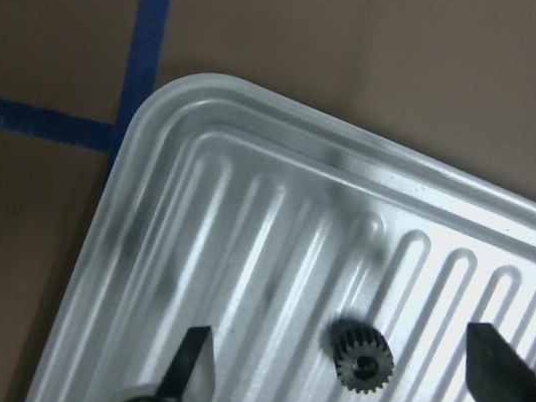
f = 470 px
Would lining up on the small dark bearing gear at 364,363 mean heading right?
Yes

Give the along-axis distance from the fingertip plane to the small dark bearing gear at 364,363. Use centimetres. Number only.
1.3

